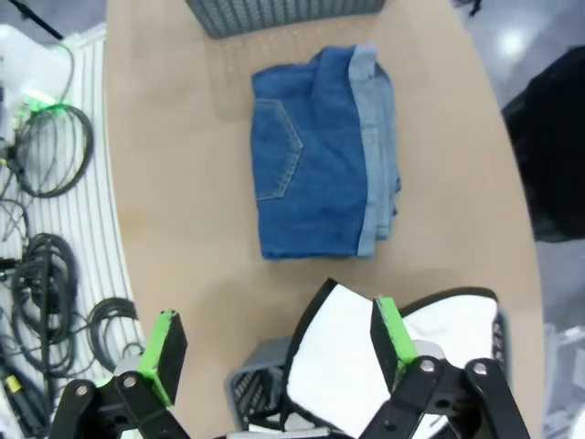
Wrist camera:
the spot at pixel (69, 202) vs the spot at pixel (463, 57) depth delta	17.5 cm
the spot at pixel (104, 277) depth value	58.9 cm
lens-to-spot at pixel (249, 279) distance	42.9 cm
